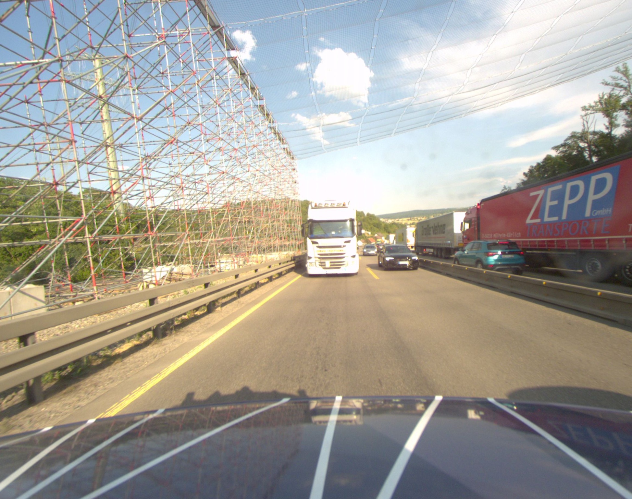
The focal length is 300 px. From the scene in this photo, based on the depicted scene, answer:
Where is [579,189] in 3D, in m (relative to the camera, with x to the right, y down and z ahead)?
(9.33, -2.09, 9.69)

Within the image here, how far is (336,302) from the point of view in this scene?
841 cm

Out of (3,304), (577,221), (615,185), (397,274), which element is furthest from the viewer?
(397,274)

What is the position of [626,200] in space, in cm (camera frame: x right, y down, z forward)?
(917, -145, 799)

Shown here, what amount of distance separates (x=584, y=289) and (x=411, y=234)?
35295mm

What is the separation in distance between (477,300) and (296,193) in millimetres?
42733

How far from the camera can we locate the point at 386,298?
8800mm

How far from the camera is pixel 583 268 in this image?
9.65m

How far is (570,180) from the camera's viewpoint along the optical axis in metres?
10.1

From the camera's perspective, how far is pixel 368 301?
27.8 ft

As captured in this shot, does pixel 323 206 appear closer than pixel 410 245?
Yes

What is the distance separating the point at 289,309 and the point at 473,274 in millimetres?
7045

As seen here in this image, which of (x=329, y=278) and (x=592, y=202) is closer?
(x=592, y=202)

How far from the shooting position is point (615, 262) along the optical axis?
8.73 metres

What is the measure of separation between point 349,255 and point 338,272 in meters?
1.36

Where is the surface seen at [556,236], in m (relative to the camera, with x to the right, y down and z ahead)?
(9.46, -0.50, 10.84)

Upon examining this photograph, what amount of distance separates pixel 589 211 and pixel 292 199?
41.3 m

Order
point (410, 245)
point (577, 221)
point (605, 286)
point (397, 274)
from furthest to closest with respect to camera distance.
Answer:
1. point (410, 245)
2. point (397, 274)
3. point (577, 221)
4. point (605, 286)

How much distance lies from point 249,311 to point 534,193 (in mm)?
12728

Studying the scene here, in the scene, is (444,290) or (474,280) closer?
(444,290)

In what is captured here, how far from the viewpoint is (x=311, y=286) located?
39.4 ft

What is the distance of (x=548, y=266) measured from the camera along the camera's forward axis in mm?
11384

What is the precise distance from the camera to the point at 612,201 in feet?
27.8
